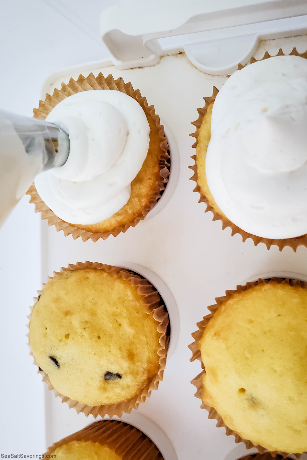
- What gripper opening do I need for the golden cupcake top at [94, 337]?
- 2.4 inches
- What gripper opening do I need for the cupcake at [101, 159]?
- 2.6 inches
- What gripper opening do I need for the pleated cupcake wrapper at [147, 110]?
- 2.9 inches
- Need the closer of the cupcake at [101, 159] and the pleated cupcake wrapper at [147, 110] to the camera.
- the cupcake
